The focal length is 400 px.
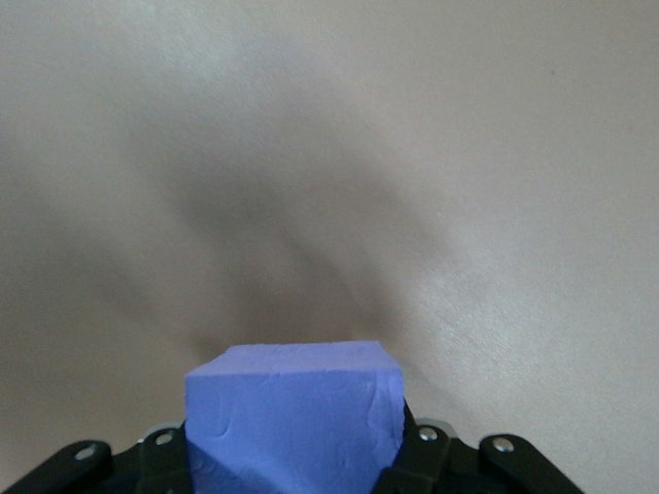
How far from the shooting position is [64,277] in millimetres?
218

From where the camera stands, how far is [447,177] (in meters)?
0.194

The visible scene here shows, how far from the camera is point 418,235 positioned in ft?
0.644

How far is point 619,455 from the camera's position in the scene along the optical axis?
0.619 feet

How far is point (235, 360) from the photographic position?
0.129 meters

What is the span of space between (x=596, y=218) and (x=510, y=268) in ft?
0.150

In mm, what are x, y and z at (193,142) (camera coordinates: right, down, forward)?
(-73, -56, 208)

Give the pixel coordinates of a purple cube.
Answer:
(293, 417)

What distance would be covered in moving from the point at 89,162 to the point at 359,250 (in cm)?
15.4

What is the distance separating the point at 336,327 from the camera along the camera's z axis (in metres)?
0.202

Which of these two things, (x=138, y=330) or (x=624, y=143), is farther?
(x=138, y=330)

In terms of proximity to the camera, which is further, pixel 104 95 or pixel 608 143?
pixel 104 95

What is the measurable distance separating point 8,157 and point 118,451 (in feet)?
0.570

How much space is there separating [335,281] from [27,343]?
177mm

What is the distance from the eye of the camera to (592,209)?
18.6 cm

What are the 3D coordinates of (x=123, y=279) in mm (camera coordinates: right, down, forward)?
(-113, 17, 214)

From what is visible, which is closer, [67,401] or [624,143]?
[624,143]

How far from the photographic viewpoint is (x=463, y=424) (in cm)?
19.6
